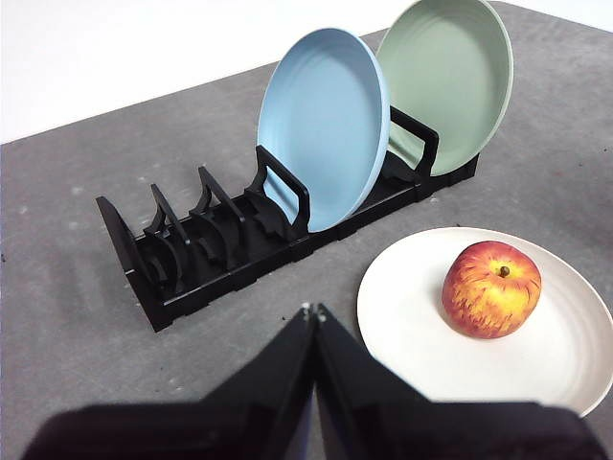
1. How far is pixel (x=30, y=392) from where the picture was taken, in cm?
The camera is 36.0 centimeters from pixel (x=30, y=392).
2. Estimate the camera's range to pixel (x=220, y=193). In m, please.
That's 0.419 meters.
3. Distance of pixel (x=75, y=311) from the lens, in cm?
Roughly 42.1 centimeters from the viewpoint.
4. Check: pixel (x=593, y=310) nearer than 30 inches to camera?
Yep.
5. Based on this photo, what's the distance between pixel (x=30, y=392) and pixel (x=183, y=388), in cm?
Estimated: 12.8 centimeters.
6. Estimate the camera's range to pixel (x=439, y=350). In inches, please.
The depth is 13.9 inches.
